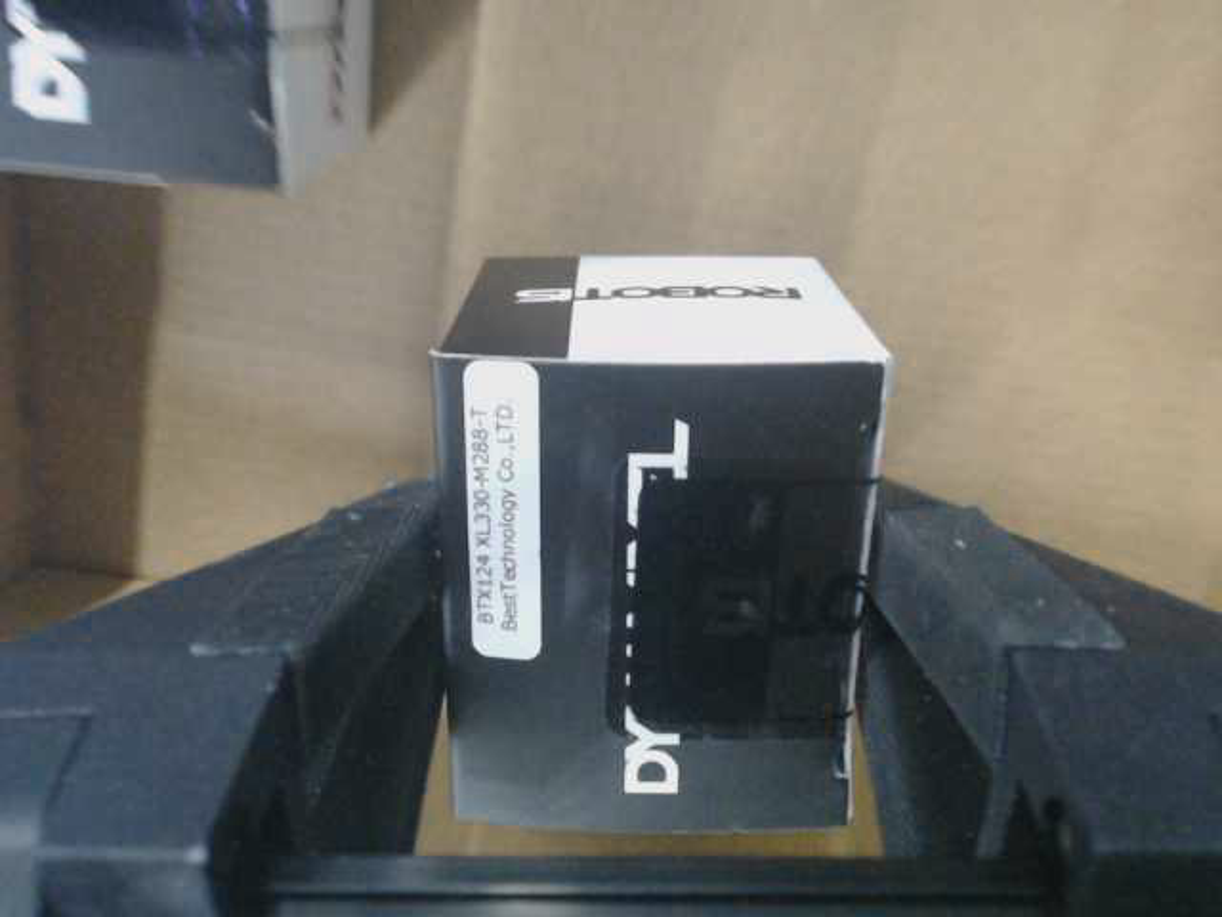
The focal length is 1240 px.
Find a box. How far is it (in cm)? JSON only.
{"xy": [659, 425], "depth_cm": 12.5}
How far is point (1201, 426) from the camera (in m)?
0.202
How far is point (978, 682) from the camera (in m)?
0.105
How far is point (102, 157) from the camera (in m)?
0.142
